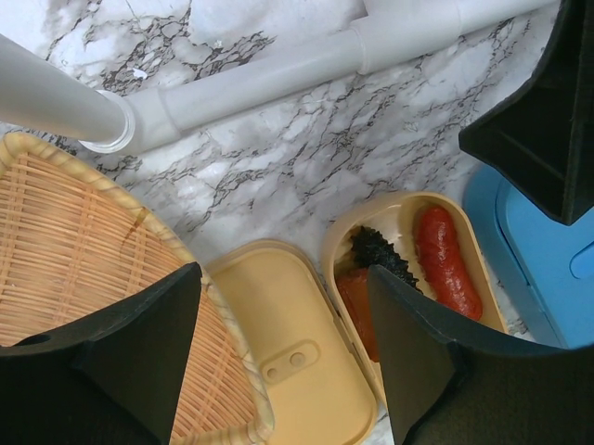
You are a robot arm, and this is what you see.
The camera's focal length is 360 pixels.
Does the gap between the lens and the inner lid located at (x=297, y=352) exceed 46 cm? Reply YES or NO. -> NO
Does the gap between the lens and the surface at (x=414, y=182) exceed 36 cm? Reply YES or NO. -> NO
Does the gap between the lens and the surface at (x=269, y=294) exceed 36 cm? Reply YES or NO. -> NO
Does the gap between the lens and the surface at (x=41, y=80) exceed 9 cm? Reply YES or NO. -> YES
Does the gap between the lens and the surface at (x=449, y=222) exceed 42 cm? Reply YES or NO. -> NO
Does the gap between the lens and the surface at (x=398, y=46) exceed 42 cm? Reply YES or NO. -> NO
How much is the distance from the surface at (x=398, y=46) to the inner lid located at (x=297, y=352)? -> 22.3 cm
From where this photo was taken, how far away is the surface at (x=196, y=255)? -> 26.1 cm
